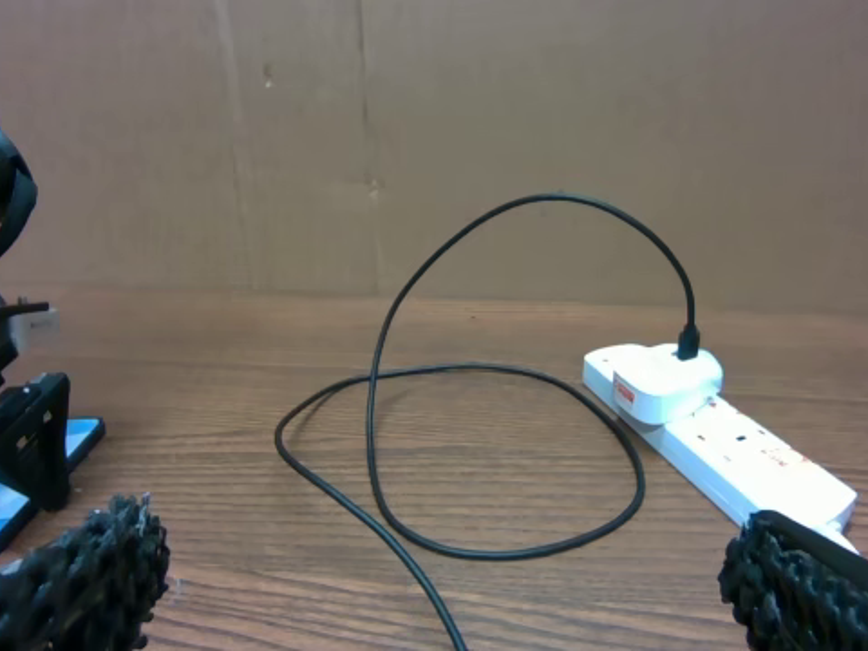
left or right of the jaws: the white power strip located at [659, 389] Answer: right
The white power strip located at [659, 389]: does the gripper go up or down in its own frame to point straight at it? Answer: down
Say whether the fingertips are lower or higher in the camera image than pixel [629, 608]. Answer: higher
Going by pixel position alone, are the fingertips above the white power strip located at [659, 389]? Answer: no
